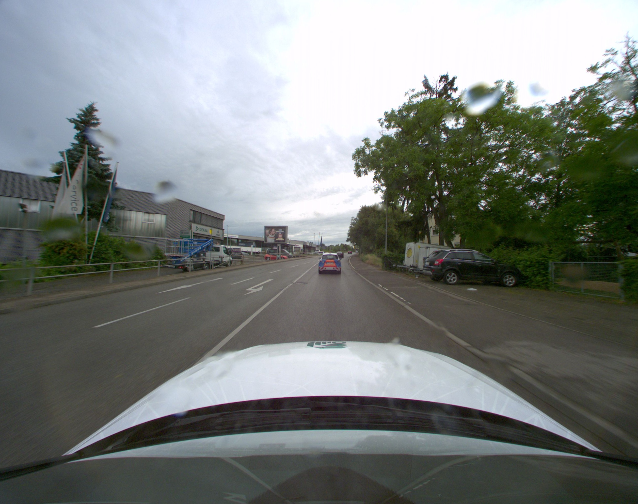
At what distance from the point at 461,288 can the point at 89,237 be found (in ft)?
72.4

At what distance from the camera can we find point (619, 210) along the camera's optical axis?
10590 millimetres

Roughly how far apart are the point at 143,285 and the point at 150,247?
15081mm

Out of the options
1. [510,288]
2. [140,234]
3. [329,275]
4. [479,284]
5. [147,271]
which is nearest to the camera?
[510,288]

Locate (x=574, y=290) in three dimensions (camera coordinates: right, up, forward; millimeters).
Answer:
(10055, -1587, 9554)

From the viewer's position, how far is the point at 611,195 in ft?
35.6

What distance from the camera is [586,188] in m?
12.5

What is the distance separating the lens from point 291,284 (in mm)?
11155

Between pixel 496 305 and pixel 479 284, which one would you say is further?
pixel 479 284

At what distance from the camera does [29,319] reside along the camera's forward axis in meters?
5.35

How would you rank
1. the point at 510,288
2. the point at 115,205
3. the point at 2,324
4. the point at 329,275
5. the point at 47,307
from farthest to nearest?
1. the point at 115,205
2. the point at 329,275
3. the point at 510,288
4. the point at 47,307
5. the point at 2,324

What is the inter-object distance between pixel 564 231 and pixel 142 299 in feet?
61.3

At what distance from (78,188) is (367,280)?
58.9ft

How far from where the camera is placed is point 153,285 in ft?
34.0

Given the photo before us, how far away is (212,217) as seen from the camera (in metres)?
31.4

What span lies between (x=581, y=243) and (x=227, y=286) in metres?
24.7

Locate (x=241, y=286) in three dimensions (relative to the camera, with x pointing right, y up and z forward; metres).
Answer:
(-3.56, -1.55, 10.41)

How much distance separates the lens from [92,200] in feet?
55.3

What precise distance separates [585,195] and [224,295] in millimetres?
17189

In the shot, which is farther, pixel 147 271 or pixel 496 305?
pixel 147 271

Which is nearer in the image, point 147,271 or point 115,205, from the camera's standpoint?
point 147,271

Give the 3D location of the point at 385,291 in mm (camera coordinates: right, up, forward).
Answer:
(2400, -1550, 9180)

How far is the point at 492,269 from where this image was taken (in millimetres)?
11333
